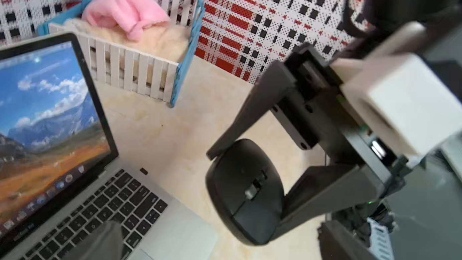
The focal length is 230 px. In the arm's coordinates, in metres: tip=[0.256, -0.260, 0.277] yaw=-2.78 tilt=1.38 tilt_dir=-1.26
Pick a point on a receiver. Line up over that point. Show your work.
Receiver: pixel (143, 170)
Spot straight below the gripper: below the image
Gap right in the image ≈ -0.068 m
Gap up in the image ≈ 0.201 m
Image right, in the arm's axes = (cos(yaw), sin(yaw)) = (cos(-2.78), sin(-2.78)) = (-0.935, -0.354)
Image up, in the arm's axes = (-sin(yaw), cos(yaw)) = (0.354, -0.935)
Move = gap right × image right + gap up × image up = -0.068 × (-0.935, -0.354) + 0.201 × (0.354, -0.935) = (0.135, -0.164) m
New position = tip + move = (0.256, -0.260) + (0.135, -0.164) = (0.391, -0.424) m
Length of the move = √(0.135² + (-0.164)²) = 0.212 m
Lined up to begin with (within 0.02 m)? 0.212 ≥ 0.02, so no
